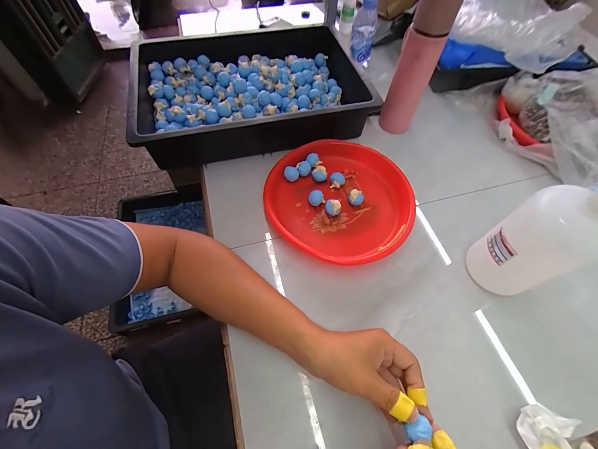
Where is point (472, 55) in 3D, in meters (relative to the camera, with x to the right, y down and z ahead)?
(0.378, -0.366, 0.608)

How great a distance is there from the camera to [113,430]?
31.5cm

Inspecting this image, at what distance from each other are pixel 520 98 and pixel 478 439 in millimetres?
645

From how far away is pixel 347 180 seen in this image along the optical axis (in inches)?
21.07

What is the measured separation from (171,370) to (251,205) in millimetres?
364

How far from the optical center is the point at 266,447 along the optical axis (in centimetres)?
33.8

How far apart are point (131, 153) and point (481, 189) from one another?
1547 millimetres

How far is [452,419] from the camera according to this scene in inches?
13.96

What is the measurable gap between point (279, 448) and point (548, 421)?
12.15 inches

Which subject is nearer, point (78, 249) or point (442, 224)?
point (78, 249)

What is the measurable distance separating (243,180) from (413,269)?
0.332 metres

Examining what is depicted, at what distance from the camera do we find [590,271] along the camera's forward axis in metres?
0.435

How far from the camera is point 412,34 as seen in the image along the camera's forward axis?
46.1 cm

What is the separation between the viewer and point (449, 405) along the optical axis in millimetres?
361

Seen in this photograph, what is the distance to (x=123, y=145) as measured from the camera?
1.487m

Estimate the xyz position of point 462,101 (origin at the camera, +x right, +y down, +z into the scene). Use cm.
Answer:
(38.8, -29.1, 66.5)

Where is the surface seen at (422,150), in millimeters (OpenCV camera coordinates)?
(272, -163, 619)

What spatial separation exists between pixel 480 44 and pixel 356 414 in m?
0.727

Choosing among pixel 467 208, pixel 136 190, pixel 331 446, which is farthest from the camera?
pixel 136 190

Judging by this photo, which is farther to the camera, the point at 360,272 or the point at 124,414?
the point at 360,272

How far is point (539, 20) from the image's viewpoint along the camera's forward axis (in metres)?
0.524

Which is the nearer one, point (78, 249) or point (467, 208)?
point (78, 249)

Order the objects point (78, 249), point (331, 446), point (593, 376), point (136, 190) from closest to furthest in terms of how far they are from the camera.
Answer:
point (78, 249) < point (331, 446) < point (593, 376) < point (136, 190)
